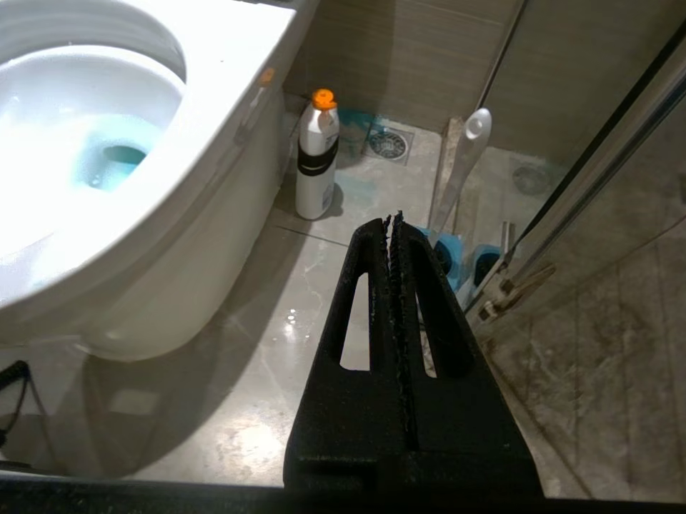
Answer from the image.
<question>How far off is the orange cap near (324, 99) from whoever took this picture? (in cm)</question>
<answer>68 cm</answer>
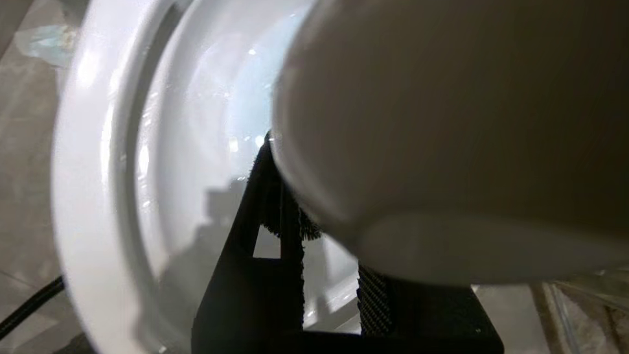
<question>How far off is point (160, 295) from whoever took this picture? (in cm)</question>
<answer>33 cm</answer>
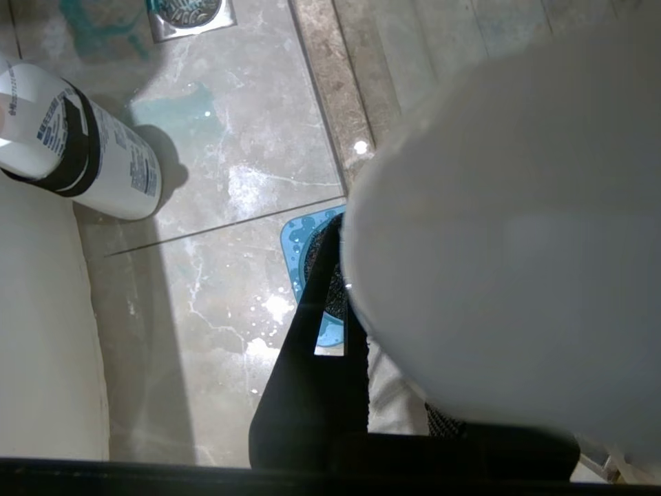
<question>How far off is the blue-topped holder near (294, 242) from whoever took this picture? (in cm)</question>
<answer>33 cm</answer>
